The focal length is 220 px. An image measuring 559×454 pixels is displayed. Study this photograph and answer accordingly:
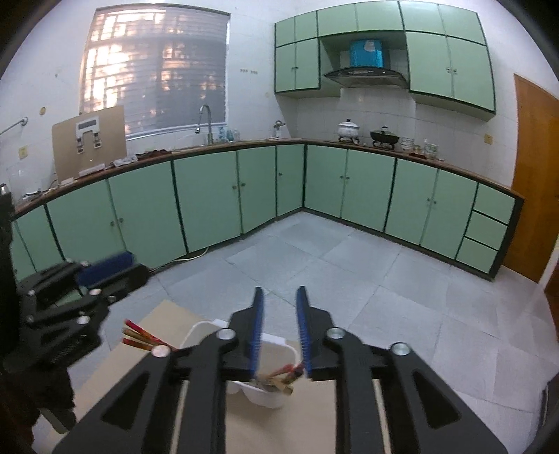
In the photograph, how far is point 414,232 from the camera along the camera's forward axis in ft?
5.196

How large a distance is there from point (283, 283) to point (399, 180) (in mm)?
1242

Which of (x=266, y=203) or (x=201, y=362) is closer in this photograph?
(x=201, y=362)

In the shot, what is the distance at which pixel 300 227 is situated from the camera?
2020mm

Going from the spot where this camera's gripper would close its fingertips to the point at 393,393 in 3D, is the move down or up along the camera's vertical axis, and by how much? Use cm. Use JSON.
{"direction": "down", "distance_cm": 1.9}

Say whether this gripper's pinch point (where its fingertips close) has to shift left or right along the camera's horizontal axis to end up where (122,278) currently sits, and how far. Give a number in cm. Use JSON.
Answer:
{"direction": "left", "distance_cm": 11.4}

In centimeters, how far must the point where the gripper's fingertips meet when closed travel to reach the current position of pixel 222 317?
105.3

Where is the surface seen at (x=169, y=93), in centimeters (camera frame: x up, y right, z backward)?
(123.3, -93.7, -133.8)

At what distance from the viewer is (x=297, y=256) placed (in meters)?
1.575

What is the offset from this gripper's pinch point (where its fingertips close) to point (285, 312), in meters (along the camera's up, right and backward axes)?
(-0.364, 0.031, -0.979)

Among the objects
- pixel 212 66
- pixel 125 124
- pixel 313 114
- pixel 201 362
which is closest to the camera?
pixel 201 362

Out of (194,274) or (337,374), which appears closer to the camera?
(337,374)

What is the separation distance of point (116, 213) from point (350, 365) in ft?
4.465

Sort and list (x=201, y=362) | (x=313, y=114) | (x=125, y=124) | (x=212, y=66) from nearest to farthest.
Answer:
(x=201, y=362), (x=125, y=124), (x=212, y=66), (x=313, y=114)

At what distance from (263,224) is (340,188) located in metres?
0.824

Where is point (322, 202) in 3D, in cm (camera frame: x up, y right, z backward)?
(37.2, 44.6, -218.9)

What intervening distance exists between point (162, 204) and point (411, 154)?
193.1cm

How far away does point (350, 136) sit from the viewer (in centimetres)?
188.2

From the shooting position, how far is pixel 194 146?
1.712 meters

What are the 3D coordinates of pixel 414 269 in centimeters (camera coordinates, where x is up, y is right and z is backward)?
(-24.0, 103.2, -139.5)

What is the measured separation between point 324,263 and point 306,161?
45.43 inches

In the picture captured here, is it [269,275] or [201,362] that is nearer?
[201,362]

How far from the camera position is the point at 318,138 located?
2469mm

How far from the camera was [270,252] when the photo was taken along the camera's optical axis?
162.7cm

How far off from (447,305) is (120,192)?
6.977 ft

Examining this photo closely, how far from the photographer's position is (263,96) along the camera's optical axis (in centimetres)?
204.9

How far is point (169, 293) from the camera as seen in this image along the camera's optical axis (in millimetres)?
1178
